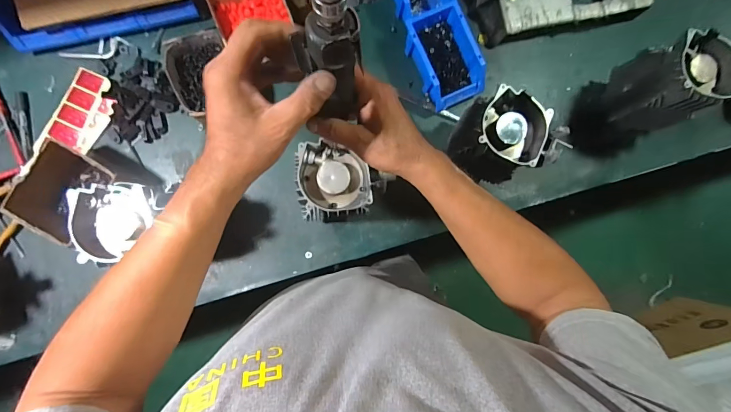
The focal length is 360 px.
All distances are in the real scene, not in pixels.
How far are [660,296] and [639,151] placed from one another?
3.440 ft

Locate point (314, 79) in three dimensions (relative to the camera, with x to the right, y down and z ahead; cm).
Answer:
(-4.1, -10.2, 29.3)

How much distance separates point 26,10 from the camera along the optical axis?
647 mm

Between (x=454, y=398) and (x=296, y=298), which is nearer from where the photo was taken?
(x=454, y=398)

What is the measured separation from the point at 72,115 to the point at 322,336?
745 mm

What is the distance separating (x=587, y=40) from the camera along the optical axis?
814 millimetres

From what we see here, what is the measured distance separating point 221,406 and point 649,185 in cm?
177.9

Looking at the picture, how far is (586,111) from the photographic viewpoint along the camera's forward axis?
788 mm

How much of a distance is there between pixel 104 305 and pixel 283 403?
0.189m

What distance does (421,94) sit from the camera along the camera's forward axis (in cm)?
78.3

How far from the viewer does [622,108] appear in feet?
2.359

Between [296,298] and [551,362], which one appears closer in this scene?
[551,362]

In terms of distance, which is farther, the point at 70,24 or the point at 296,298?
the point at 70,24

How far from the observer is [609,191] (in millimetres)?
1497

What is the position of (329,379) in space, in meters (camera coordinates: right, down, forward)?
(-0.024, 0.116, 0.238)

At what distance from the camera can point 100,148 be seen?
726mm

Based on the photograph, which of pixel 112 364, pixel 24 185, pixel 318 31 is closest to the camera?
pixel 318 31

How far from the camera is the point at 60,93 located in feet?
2.390

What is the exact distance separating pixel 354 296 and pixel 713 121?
986 millimetres

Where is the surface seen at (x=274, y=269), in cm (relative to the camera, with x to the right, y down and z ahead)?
(-18.9, 13.2, 74.6)

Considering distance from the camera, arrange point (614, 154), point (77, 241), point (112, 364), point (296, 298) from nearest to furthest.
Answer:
point (112, 364) → point (296, 298) → point (77, 241) → point (614, 154)

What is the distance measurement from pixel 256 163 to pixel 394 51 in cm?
57.5

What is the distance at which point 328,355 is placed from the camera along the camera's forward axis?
26.6cm
